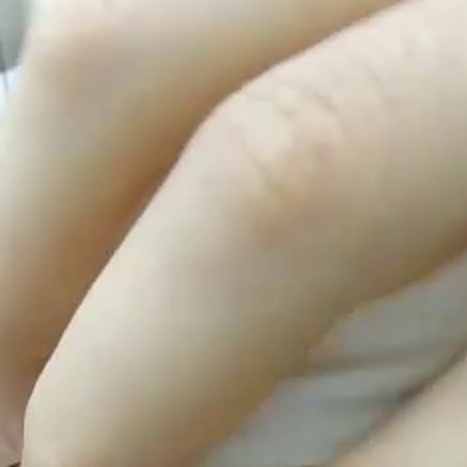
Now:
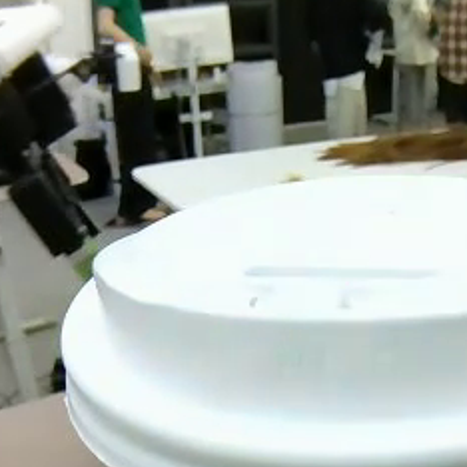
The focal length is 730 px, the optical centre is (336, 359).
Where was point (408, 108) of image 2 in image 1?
hidden
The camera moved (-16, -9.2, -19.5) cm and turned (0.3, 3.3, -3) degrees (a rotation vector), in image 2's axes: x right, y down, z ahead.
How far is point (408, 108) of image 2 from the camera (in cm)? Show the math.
Match in image 1: hidden, so can't triangulate
Estimated depth ≈ 548.6 cm
